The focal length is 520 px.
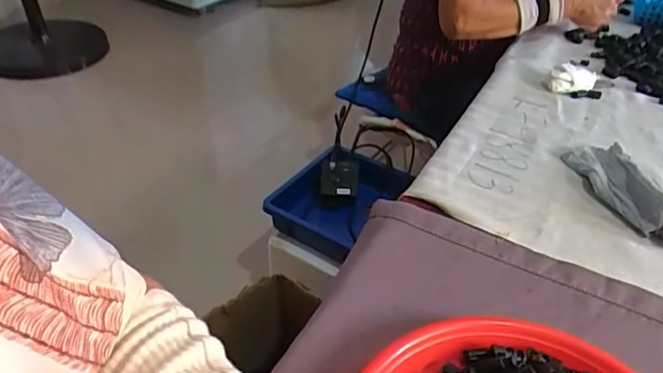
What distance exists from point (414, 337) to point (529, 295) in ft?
0.445

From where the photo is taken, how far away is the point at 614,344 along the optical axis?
1.426ft

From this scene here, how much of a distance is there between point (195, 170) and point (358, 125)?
91.8 cm

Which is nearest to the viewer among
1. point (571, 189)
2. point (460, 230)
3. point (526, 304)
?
point (526, 304)

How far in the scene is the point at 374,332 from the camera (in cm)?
43.9

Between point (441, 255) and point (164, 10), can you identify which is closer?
point (441, 255)

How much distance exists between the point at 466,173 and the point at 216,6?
6.274 feet

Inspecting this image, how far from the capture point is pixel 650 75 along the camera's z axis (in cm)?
82.3

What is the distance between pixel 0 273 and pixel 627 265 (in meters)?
0.520

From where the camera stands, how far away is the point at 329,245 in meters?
0.940

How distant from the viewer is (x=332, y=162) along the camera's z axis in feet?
3.411

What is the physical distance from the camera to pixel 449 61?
1.021m

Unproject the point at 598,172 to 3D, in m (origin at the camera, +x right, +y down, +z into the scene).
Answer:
(0.316, -0.016, 0.603)

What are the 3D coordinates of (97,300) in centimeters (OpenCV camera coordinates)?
(-11.7, 5.7, 26.2)

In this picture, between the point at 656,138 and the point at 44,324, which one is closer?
the point at 44,324

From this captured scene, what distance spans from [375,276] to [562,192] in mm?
270

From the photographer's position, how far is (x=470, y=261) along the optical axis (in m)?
0.499

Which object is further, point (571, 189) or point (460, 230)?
point (571, 189)

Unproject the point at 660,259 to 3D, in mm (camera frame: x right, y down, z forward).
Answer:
(336, 75, 518)

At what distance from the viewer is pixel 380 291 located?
46.7 cm

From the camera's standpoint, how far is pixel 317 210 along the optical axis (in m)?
1.082

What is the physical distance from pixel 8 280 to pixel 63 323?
34mm

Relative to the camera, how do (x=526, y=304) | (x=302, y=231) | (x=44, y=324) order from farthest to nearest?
1. (x=302, y=231)
2. (x=526, y=304)
3. (x=44, y=324)
